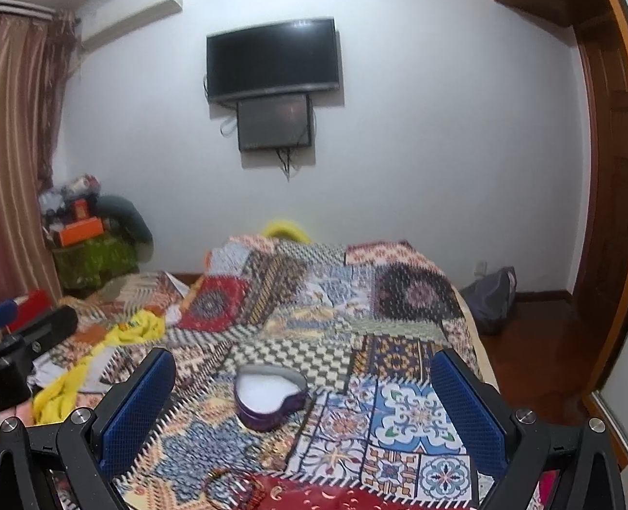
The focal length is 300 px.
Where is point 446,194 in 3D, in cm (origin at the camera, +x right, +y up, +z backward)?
(75.7, 35.0, -157.1)

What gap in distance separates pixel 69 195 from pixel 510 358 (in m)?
2.71

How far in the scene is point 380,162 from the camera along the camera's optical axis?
1552mm

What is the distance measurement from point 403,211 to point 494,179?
61.2 centimetres

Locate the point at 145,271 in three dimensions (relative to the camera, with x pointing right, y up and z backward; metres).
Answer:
(-1.196, -0.107, -1.885)

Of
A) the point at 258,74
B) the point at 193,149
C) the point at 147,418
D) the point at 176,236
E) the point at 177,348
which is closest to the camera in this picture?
the point at 147,418

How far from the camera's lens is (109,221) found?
58.64 inches

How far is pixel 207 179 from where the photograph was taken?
166.0cm

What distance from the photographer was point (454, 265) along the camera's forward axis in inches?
66.98

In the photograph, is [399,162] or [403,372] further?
[399,162]

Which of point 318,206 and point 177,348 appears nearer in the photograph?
point 177,348

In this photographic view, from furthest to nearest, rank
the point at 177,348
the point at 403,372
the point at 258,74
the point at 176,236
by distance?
the point at 176,236, the point at 258,74, the point at 177,348, the point at 403,372

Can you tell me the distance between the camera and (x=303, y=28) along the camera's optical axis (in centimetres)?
128.3

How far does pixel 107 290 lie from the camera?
115.3cm

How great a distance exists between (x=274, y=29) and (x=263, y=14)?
0.631 feet

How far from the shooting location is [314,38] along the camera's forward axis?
129.9 cm

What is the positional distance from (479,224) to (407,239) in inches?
18.65

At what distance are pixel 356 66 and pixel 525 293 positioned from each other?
1806mm

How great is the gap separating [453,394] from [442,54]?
1837 mm

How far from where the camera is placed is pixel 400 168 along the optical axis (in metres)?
1.55

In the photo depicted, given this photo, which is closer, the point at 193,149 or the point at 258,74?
the point at 258,74

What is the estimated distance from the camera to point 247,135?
149.5 centimetres

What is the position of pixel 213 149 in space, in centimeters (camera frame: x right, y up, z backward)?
(-57.6, 62.1, -160.2)
